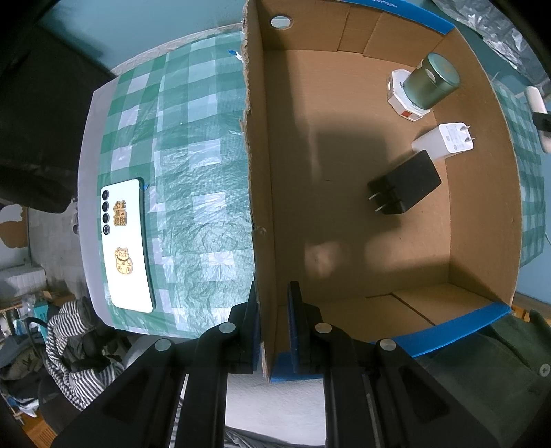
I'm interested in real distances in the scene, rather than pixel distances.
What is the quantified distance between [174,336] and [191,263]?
0.328ft

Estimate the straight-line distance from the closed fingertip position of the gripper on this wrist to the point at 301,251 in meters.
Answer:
0.075

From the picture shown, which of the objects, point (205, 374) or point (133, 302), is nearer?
point (205, 374)

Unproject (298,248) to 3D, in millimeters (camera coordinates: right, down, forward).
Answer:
(24, 16, 198)

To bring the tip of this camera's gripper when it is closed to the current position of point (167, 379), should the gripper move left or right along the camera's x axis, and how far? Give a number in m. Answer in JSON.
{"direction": "left", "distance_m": 0.035}

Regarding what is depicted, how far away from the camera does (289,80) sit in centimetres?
18.7

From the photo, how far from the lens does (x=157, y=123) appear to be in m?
0.199

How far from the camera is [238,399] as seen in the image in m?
0.432

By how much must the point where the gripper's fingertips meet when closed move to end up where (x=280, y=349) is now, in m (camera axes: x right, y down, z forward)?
(0.004, 0.041, -0.009)

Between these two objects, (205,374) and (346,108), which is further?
(346,108)

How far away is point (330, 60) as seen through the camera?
0.183m

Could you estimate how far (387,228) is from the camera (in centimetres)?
19.4

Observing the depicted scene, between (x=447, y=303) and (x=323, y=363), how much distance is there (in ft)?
0.573

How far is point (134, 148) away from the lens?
0.202 m

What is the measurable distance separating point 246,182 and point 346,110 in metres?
0.131

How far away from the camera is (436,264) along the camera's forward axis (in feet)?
0.630

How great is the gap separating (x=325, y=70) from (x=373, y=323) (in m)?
0.262

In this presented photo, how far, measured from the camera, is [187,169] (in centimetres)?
20.1

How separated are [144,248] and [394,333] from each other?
25.6 centimetres

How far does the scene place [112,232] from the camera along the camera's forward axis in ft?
0.667

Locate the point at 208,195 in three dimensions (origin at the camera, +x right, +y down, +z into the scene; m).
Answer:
(-0.065, -0.036, 0.202)

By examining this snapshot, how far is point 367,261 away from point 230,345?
168 millimetres

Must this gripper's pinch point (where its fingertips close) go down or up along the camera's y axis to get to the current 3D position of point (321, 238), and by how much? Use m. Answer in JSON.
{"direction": "up", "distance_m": 0.028}

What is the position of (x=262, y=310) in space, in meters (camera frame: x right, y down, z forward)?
(-0.005, 0.037, 0.094)
